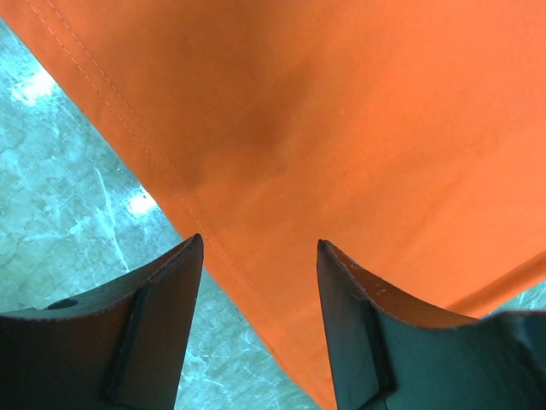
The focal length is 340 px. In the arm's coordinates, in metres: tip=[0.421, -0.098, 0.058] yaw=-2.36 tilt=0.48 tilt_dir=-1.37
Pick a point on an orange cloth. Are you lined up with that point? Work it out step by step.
Orange cloth: at (374, 127)
Where the gripper would land: (240, 202)
Error right in the picture ≈ 0.078 m
Error up in the picture ≈ 0.038 m
Picture right, in the arm's axes = (cos(yaw), sin(yaw)) = (cos(-2.36), sin(-2.36)) = (-0.710, -0.704)
Picture up, in the arm's axes = (-sin(yaw), cos(yaw)) = (0.704, -0.710)
Move = error right × picture right + error up × picture up = 0.078 × (-0.710, -0.704) + 0.038 × (0.704, -0.710) = (-0.029, -0.082) m
Target = tip + move = (0.421, -0.098) + (-0.029, -0.082) = (0.392, -0.180) m
Distance to move = √((-0.029)² + (-0.082)²) = 0.087 m
Lined up (within 0.02 m)? 0.087 ≥ 0.02, so no
